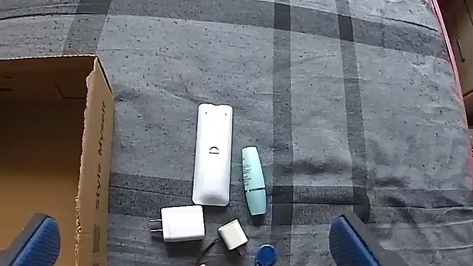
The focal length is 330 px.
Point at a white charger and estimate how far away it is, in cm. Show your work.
Pixel: (181, 223)
Edge pixels: (175, 206), (178, 241)
Size in the image = sqrt((178 - 175)^2 + (241 - 206)^2) = 35 px
Real size: about 4.2 cm
Distance from the camera = focal length * real size / size in the image = 330 * 4.2 / 35 = 39.6 cm
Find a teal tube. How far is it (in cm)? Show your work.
Pixel: (253, 180)
Edge pixels: (248, 146), (258, 216)
Size in the image = sqrt((258 - 248)^2 + (216 - 146)^2) = 71 px
Real size: about 8.9 cm
Distance from the camera = focal length * real size / size in the image = 330 * 8.9 / 71 = 41.4 cm
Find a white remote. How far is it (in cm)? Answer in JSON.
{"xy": [213, 154], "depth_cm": 41.8}
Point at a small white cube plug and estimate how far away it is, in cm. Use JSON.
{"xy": [232, 234], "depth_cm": 37.9}
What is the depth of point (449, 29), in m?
1.06
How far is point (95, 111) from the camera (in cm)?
34.7
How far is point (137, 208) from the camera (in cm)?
40.0
